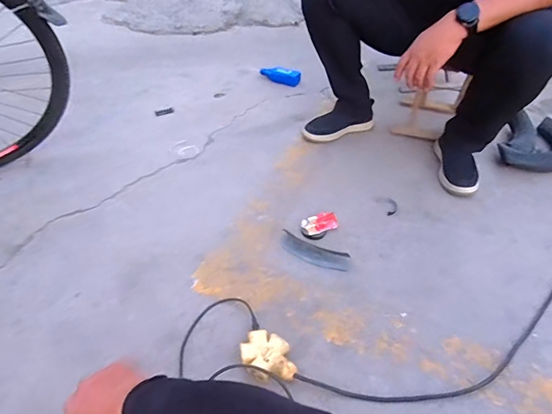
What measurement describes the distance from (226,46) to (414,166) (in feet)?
4.101

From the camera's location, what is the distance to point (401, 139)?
131.7 cm

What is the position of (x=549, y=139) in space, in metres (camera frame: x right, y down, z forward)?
(0.931, -0.232, 1.320)

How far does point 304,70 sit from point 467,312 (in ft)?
4.112

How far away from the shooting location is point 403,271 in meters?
0.923

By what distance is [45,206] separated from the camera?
3.548ft

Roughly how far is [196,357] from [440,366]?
47.8cm

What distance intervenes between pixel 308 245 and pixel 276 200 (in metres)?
0.196

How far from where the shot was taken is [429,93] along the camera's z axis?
1465 mm

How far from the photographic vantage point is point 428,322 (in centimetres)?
82.8

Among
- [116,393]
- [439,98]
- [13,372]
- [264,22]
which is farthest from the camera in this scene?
[264,22]

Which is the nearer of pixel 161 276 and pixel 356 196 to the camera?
pixel 161 276

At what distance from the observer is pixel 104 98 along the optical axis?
58.52 inches

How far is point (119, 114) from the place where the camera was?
1438mm

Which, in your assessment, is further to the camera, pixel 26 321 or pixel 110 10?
pixel 110 10

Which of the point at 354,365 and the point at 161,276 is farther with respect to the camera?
the point at 161,276

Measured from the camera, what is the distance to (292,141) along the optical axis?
1333 mm

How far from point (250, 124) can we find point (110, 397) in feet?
3.515

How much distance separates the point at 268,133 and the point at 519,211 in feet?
2.665

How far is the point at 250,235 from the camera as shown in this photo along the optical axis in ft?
3.245

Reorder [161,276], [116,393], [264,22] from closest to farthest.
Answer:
[116,393]
[161,276]
[264,22]

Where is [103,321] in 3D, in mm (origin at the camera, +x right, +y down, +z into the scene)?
(-364, 241, 816)

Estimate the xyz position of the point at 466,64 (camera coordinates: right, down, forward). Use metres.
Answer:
(0.492, -0.370, 1.003)
